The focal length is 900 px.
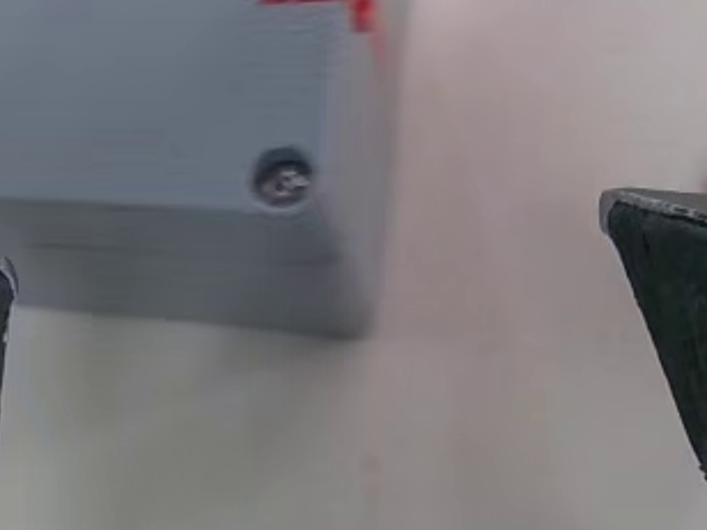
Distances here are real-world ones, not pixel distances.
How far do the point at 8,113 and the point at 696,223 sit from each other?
0.259 ft

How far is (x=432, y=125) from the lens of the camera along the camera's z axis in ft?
0.523

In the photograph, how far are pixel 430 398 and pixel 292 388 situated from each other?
0.022 m

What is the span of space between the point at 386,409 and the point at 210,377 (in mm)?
29

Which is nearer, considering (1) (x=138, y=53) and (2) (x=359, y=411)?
(1) (x=138, y=53)

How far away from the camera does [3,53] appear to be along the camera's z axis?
4.30 inches

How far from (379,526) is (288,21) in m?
0.078

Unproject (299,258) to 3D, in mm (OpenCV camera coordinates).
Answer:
(-7, -1, 118)

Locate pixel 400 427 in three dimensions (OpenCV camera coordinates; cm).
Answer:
(0.7, 2.5, 14.5)

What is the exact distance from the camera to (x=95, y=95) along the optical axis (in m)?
0.106

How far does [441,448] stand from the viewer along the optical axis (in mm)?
143

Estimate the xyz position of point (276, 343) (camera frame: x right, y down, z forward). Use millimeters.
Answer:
(-13, 13, 151)

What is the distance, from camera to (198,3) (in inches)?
4.21

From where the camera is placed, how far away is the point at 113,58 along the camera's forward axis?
4.20 inches

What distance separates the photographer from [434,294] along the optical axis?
0.496 ft

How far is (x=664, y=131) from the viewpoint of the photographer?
0.156 meters

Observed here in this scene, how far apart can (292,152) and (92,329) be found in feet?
0.221

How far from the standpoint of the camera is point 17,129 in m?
0.106
